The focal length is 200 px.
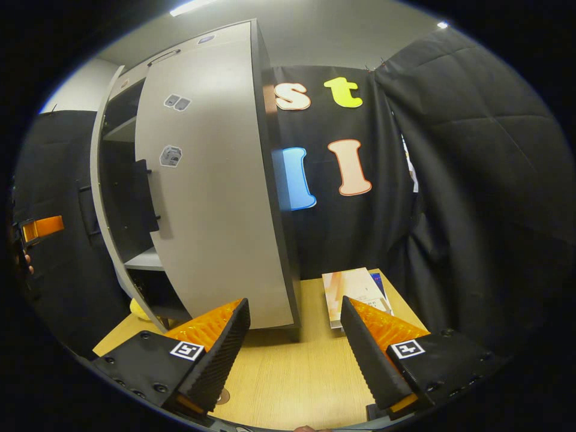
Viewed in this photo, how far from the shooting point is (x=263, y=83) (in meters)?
0.280

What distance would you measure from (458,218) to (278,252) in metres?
0.690

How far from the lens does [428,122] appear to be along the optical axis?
54.2 cm

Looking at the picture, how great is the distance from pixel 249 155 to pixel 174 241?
237 millimetres

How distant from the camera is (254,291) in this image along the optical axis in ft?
1.201

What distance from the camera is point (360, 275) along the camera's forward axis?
602 millimetres

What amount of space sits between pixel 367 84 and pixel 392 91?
0.673ft

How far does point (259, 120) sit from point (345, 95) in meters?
0.873

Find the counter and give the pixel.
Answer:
[293,372]

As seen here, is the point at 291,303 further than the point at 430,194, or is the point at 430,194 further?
the point at 430,194

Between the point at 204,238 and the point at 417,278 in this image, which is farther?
the point at 417,278

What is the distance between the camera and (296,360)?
372 mm

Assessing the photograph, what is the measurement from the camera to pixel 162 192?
29.7cm

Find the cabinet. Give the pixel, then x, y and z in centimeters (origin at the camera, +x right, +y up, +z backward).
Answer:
(270,180), at (-3.0, 6.8, -31.2)

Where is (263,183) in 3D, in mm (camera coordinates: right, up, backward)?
(-42, 62, -312)

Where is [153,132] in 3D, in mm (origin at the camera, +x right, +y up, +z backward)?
(-256, 181, -260)

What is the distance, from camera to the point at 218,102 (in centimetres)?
26.6

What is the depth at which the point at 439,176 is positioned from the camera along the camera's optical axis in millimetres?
593

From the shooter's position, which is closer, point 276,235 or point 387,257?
point 276,235
